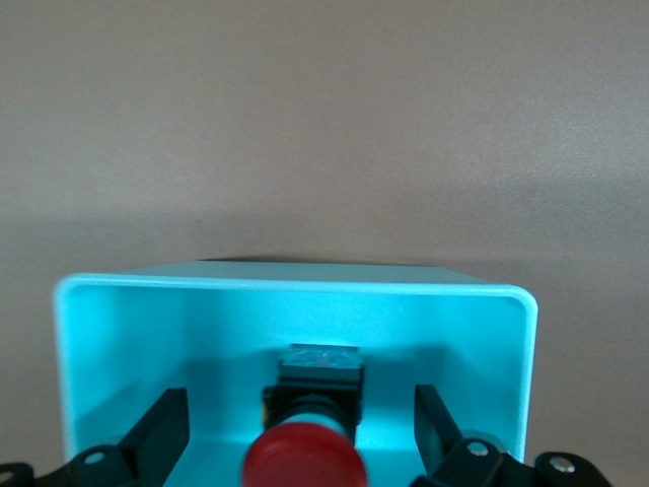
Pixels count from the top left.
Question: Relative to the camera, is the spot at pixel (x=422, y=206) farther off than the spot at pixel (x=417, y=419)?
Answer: Yes

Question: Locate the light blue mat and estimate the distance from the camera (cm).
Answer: I don't see the light blue mat anywhere in the frame.

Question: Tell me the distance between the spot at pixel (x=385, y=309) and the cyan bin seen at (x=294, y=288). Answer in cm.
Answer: 7.8 cm

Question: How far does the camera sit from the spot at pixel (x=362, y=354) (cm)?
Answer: 19.1 cm

